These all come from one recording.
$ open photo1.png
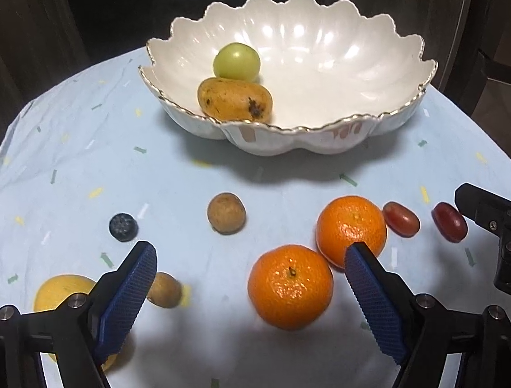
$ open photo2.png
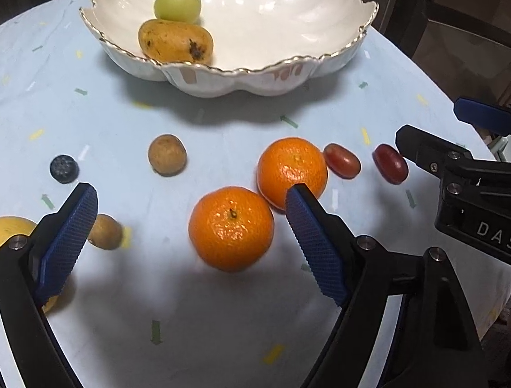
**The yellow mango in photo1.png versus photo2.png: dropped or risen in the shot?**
dropped

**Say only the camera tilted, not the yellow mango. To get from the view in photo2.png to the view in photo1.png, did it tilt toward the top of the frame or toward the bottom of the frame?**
toward the top of the frame

